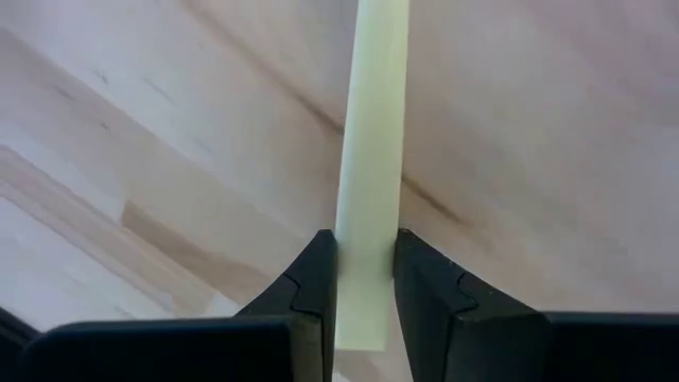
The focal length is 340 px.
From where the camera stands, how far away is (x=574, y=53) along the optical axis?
7.9 cm

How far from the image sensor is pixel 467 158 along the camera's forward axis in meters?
0.093

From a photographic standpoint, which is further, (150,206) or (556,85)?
(150,206)

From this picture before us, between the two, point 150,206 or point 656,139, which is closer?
point 656,139

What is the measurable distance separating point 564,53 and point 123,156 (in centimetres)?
13.3

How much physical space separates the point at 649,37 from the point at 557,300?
7.3 cm

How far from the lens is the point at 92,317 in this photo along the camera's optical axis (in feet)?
0.508

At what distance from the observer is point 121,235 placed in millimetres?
131

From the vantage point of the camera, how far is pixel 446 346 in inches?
2.69

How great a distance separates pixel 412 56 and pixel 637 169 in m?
0.063

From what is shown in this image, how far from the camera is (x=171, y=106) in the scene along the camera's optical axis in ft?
0.347

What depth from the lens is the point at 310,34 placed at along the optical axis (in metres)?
0.090

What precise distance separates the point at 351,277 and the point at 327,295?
3.1 cm

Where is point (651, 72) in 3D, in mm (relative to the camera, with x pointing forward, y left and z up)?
(77, -71, 26)

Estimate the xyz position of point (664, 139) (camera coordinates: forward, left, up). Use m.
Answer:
(0.082, -0.078, 0.012)

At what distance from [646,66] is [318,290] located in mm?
88

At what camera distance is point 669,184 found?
0.085m

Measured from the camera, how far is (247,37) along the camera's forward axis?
93 mm

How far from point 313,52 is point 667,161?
0.092m

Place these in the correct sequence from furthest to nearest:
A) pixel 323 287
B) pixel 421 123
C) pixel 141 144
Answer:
pixel 141 144
pixel 421 123
pixel 323 287

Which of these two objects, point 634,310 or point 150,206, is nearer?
point 634,310

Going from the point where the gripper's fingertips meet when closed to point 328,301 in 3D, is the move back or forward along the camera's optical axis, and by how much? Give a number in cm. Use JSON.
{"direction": "back", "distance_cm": 3.8}

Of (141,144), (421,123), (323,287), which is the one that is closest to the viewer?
(323,287)

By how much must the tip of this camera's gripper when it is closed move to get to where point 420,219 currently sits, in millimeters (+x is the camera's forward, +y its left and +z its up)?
(-6, -14, 10)

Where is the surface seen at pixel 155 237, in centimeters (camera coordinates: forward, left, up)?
(12.8, 6.8, -1.8)

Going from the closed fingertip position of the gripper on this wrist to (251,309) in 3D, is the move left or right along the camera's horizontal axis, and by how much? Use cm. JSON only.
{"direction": "left", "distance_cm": 2.5}

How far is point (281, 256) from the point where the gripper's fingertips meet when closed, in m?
0.032
